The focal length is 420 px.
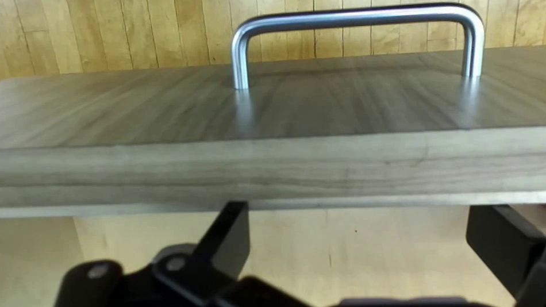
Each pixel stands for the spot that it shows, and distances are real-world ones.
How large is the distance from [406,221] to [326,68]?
102 millimetres

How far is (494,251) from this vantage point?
137mm

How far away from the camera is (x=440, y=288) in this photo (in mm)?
263

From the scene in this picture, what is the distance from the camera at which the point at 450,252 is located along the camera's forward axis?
253 millimetres

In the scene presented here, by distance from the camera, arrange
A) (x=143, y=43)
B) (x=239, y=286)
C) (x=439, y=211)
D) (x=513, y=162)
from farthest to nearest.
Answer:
(x=143, y=43) → (x=439, y=211) → (x=513, y=162) → (x=239, y=286)

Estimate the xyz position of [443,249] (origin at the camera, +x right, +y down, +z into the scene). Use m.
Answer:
(0.103, 0.058, 0.253)

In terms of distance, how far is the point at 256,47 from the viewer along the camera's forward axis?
90.7 centimetres

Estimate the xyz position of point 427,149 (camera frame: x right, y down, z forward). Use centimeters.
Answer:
(4.5, -0.1, 12.1)

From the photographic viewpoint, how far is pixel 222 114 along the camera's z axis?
0.153 m

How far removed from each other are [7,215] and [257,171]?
87 millimetres

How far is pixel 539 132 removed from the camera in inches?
4.61

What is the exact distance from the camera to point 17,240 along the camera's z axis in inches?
8.38

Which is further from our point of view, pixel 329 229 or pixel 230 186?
pixel 329 229

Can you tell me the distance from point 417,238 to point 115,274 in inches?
7.72

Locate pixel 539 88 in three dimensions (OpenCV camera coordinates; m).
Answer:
(0.099, -0.024, 0.156)

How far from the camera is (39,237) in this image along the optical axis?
0.758 feet

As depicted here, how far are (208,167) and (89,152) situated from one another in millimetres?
37

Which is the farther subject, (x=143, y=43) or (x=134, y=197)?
(x=143, y=43)

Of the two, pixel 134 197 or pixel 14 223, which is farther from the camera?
pixel 14 223

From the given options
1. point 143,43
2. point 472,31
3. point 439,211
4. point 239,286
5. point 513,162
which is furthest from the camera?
point 143,43

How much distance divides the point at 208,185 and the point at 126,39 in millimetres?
883

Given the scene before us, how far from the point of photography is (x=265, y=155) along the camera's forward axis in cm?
12.5

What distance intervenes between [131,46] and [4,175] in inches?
33.73
